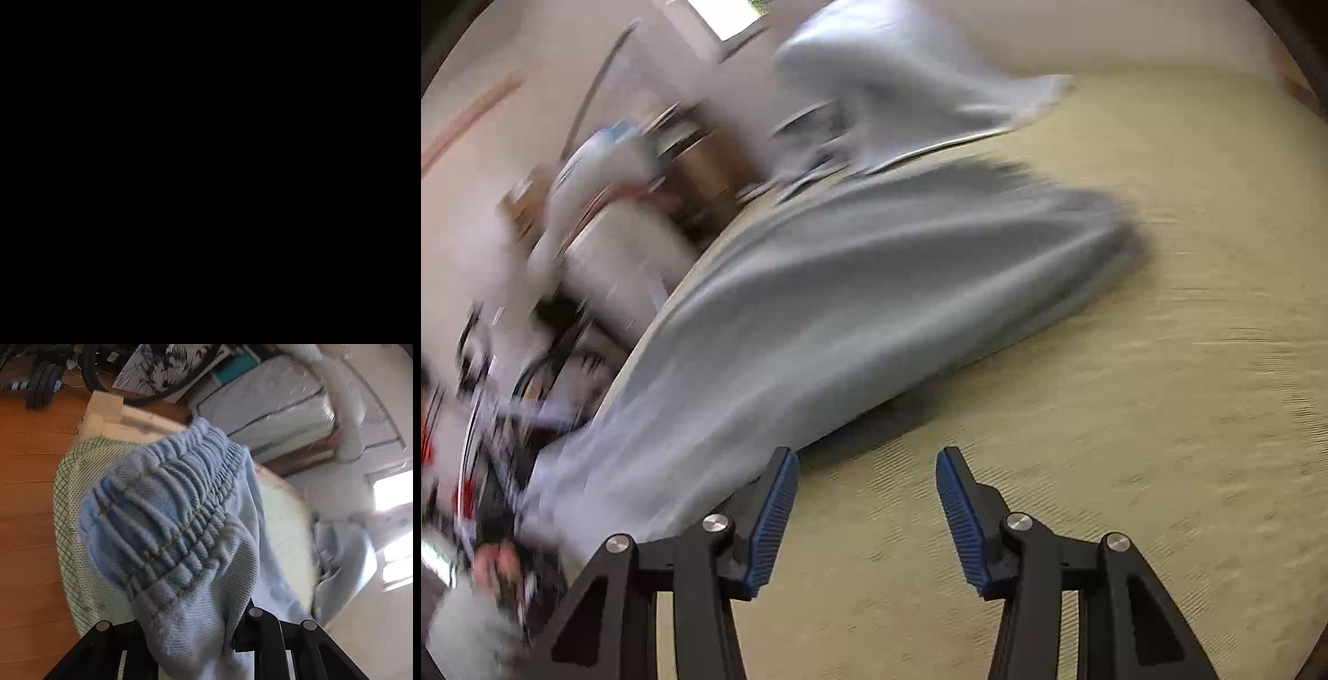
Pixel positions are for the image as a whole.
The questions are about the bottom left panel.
Need depth of the green checked cloth at (70, 505) from the camera. Reply in plain English. Measured from the camera, the green checked cloth at (70, 505) is 11.3 cm away.
For this photo, is the surface at (159, 433) or the surface at (145, 508) closer to the camera? Reply in plain English. Depth-wise, of the surface at (159, 433) and the surface at (145, 508), the nearer is the surface at (145, 508).
In the actual world, the pale blue trousers at (178, 519) is how far from the gathered elastic waistband at (167, 505)? Reply in plain English. Measured point to point, the pale blue trousers at (178, 519) and the gathered elastic waistband at (167, 505) are 0.7 cm apart.
Between the pale blue trousers at (178, 519) and the surface at (311, 436), which is nearer the lens? Reply in plain English. Between the surface at (311, 436) and the pale blue trousers at (178, 519), the lens is nearest to the pale blue trousers at (178, 519).
distance camera the gathered elastic waistband at (167, 505)
Reply in plain English. The z-distance from the camera to the gathered elastic waistband at (167, 505) is 7.0 cm.
Find the depth of the surface at (72, 409). Reply in plain English. From the viewpoint of this photo, the surface at (72, 409) is 47.0 cm away.
Please verify whether the lens is less than 30 cm from the surface at (329, 624). Reply YES or NO. NO
